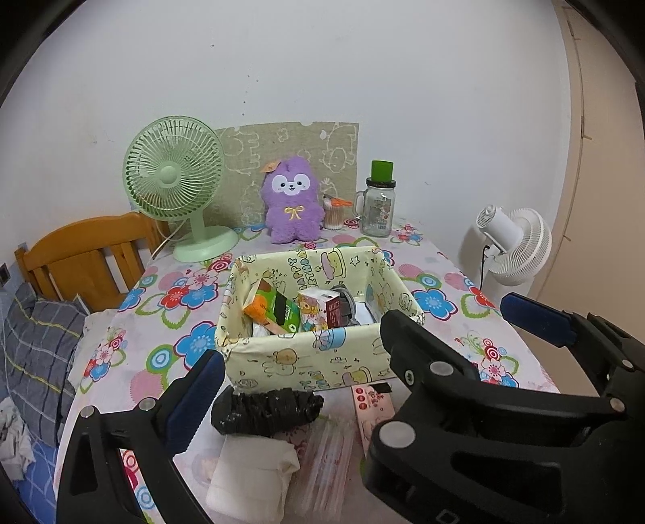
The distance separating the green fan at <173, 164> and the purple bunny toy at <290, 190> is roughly 274 millimetres.
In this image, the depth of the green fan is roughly 347 millimetres.
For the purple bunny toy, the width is 126 millimetres.
